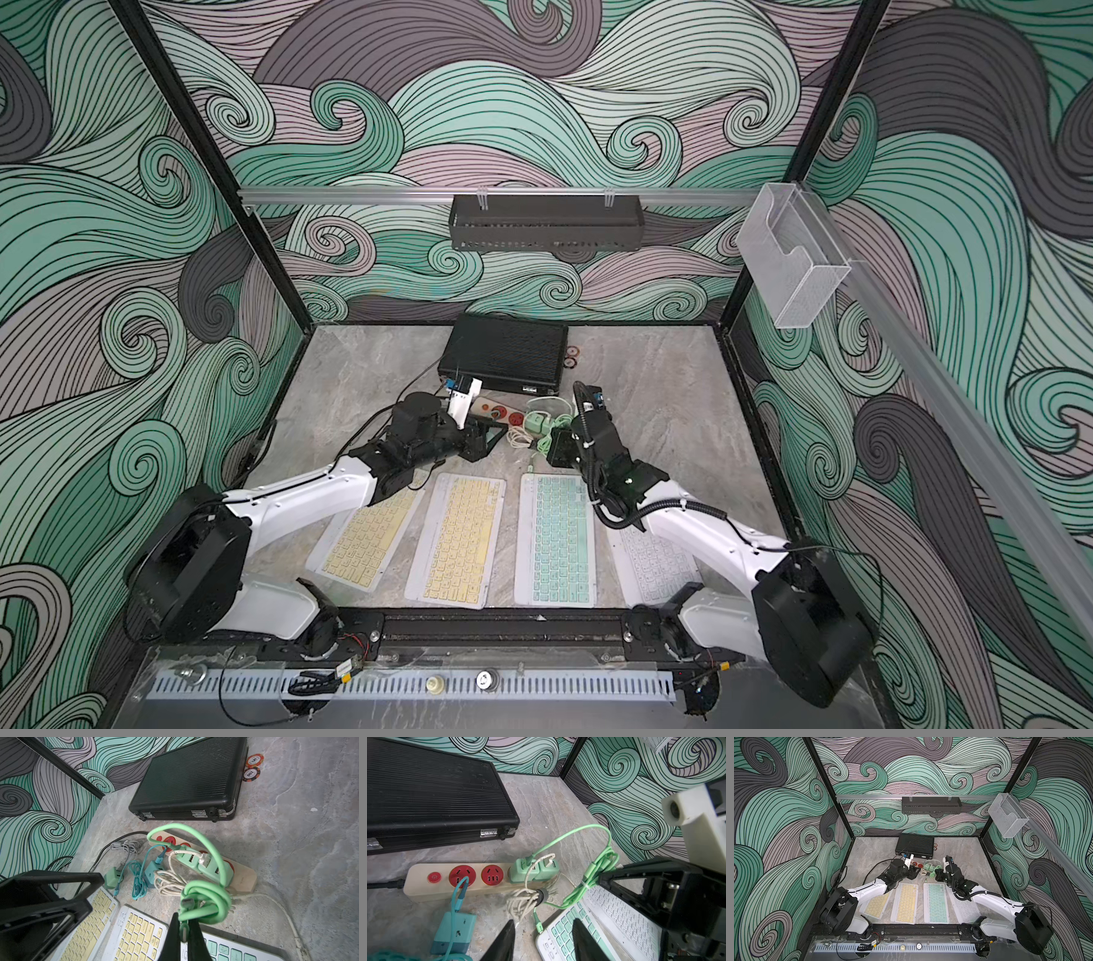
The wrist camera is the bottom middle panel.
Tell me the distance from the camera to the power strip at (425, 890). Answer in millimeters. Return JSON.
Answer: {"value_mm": 175}
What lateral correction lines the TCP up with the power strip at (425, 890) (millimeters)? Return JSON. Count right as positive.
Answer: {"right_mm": -165}
